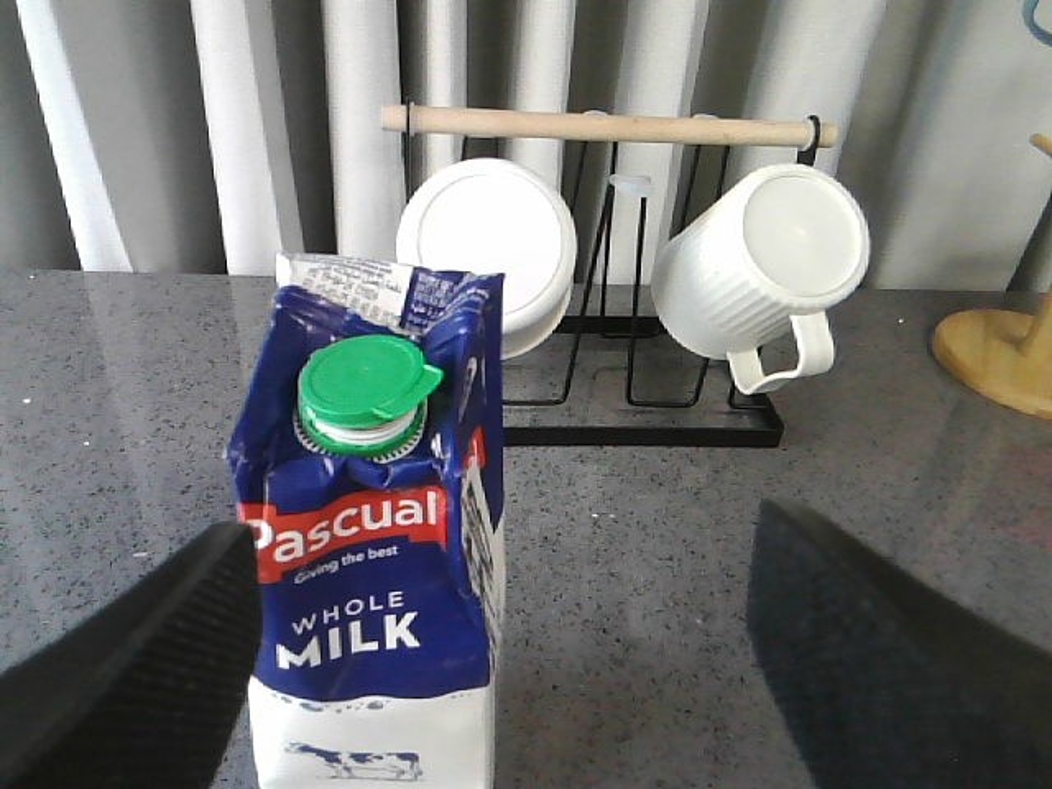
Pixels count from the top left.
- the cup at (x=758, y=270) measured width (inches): 4.5
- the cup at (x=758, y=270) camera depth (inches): 14.9
